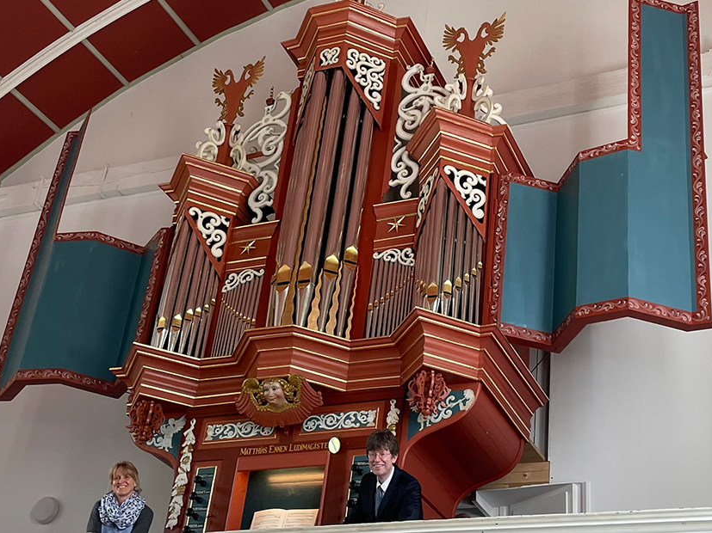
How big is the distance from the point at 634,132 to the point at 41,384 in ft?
16.2

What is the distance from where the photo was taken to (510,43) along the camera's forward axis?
9.28m

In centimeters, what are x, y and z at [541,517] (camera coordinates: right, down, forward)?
(78, 105, 456)

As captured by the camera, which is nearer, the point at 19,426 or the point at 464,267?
the point at 464,267

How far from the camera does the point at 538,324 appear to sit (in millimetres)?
6849

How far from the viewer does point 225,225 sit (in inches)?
313

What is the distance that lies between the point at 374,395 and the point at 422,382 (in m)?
0.49

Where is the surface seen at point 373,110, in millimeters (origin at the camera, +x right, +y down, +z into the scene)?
(125, -1139, 7972)

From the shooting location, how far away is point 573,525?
448 cm

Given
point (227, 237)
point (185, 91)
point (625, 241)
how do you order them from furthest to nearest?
point (185, 91)
point (227, 237)
point (625, 241)

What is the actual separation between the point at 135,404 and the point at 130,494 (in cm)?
133

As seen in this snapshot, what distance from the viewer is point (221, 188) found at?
8.04 metres

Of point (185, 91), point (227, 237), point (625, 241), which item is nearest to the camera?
point (625, 241)

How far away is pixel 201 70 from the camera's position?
10626 millimetres

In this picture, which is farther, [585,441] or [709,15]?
[709,15]

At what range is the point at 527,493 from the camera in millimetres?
7302

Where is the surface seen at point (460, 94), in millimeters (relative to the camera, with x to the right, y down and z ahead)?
(739, -1218, 7754)

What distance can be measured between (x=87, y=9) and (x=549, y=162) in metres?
4.66

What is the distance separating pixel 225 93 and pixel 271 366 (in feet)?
9.93

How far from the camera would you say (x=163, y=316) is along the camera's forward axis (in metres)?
7.47

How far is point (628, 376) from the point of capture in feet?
24.1

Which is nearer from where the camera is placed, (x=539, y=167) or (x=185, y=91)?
(x=539, y=167)

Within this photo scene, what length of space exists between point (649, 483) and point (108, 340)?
13.2 feet
